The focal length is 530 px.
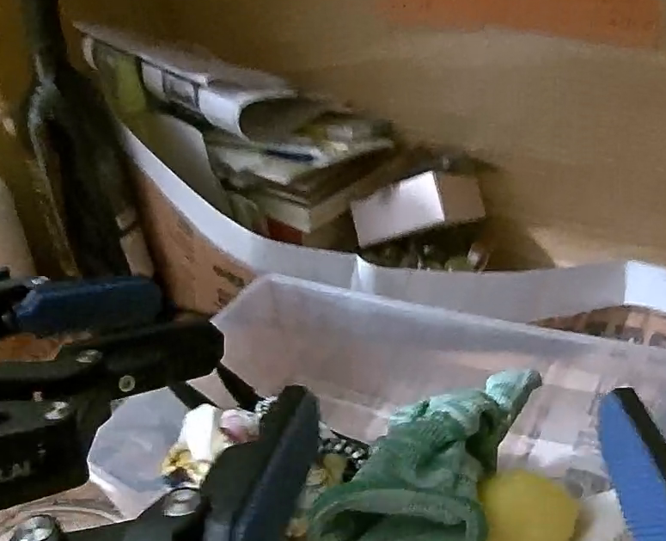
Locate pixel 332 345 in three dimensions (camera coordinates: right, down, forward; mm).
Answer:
(-1, 45, 321)

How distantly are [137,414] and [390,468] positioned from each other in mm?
132

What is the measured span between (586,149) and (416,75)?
0.459ft

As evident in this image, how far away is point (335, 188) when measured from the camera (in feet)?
1.20

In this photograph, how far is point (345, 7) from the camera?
39.1cm

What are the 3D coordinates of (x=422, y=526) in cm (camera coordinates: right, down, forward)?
(2.3, 7.5, 14.1)

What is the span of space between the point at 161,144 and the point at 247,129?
83 millimetres

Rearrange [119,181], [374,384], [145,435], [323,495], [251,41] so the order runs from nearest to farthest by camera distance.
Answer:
[323,495]
[145,435]
[374,384]
[119,181]
[251,41]

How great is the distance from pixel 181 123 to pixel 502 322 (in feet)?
0.87

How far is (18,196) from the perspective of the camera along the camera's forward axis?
40.9 cm

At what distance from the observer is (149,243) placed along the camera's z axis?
16.19 inches

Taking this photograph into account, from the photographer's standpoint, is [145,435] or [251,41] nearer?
[145,435]

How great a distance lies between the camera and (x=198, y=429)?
0.23m

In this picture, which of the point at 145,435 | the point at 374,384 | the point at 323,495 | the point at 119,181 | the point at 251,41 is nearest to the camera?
the point at 323,495

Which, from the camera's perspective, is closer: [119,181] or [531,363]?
[531,363]

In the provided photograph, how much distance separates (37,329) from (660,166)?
35.0 cm

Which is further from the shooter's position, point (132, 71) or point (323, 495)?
point (132, 71)

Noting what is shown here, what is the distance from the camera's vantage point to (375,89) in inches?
16.10

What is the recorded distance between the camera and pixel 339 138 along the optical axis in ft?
1.25

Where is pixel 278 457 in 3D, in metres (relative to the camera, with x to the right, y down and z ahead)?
(-0.011, 0.034, 0.094)

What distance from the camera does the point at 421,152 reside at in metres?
0.37

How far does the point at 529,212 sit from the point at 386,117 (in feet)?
0.45

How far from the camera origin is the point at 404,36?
14.61 inches
